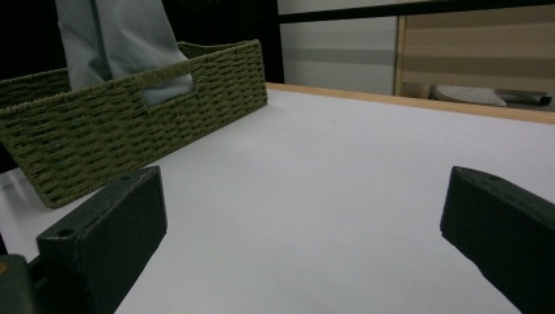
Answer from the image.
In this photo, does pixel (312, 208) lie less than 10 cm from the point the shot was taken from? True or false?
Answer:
false
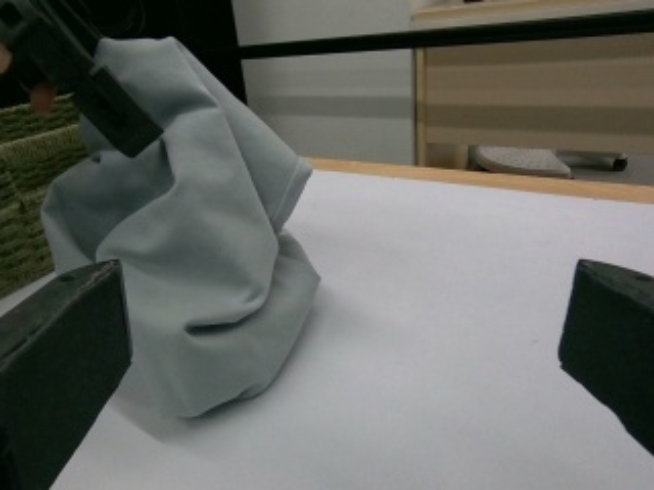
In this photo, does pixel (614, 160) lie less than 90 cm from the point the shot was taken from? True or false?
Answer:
false
